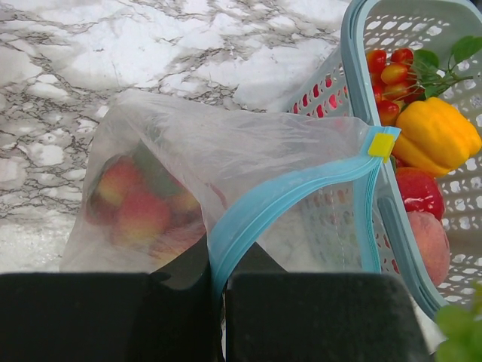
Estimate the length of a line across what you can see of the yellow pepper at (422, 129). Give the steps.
True span ~ 8.3 cm
Endpoints: (403, 110), (459, 166)
Span in the image = sqrt((459 - 403)**2 + (166 - 110)**2) = 79 px
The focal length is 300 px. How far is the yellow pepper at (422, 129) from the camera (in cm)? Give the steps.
Depth = focal length * true span / span in the image = 300 * 8.3 / 79 = 31.5 cm
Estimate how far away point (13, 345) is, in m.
0.029
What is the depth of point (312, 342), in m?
0.029
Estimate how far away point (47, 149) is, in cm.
29.1
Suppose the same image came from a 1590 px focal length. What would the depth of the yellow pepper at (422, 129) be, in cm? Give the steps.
Depth = focal length * true span / span in the image = 1590 * 8.3 / 79 = 167.1 cm
